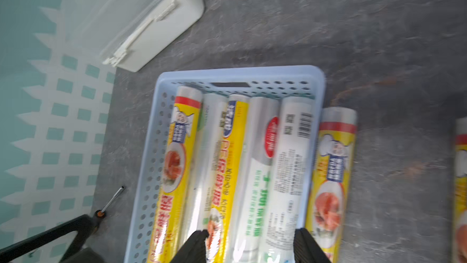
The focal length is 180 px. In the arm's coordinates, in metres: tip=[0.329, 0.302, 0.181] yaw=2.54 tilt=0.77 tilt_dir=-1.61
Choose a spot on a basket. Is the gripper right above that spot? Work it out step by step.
Basket: pixel (286, 80)
Going straight down, the gripper lands at: (299, 207)
Offset right in the image ~ -0.003 m
Offset up in the image ~ 0.134 m
Image right, in the arm's axes = (cos(yaw), sin(yaw)) = (cos(2.54), sin(2.54)) = (-0.824, 0.566)
Image up, in the arm's axes = (-sin(yaw), cos(yaw)) = (-0.566, -0.824)
Move = offset right * image right + offset up * image up = -0.003 * (-0.824, 0.566) + 0.134 * (-0.566, -0.824) = (-0.073, -0.112) m
Target = tip + move = (0.329, 0.302) + (-0.073, -0.112) = (0.256, 0.190) m
Length of the move = sqrt((-0.073)**2 + (-0.112)**2) = 0.134 m
Lined up (within 0.02 m)? 0.134 >= 0.02, so no
